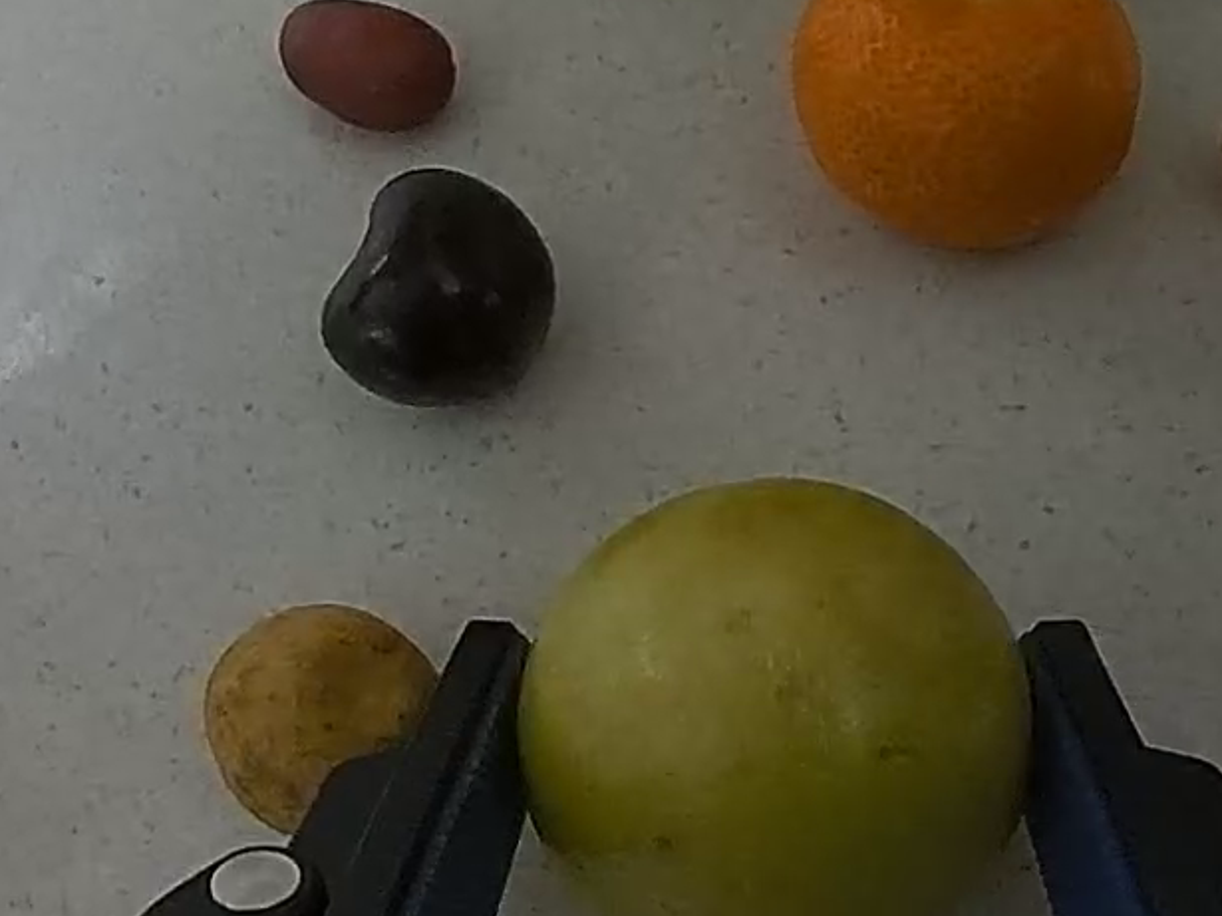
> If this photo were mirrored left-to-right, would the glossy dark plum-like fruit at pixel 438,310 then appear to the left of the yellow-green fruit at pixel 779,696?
no
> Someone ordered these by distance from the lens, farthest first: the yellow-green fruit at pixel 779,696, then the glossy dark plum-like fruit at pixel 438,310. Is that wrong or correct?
wrong
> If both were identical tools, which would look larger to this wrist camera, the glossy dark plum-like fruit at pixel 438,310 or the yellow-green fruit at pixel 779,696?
the yellow-green fruit
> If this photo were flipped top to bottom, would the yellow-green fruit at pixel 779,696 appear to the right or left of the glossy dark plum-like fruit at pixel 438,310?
right
